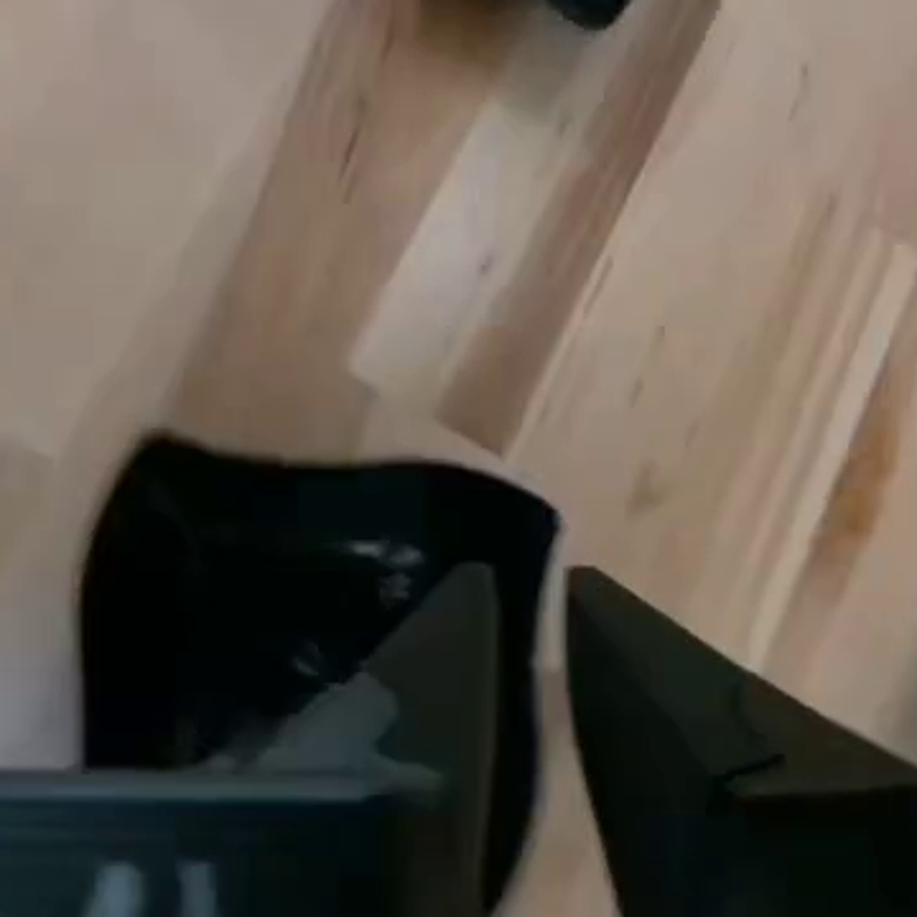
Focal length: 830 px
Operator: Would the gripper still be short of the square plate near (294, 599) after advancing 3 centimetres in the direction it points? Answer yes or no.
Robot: yes
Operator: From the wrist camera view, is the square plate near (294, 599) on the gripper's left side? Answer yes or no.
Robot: yes
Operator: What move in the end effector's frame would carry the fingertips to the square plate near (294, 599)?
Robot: 4.8 centimetres left, 3.4 centimetres down and 6.3 centimetres forward
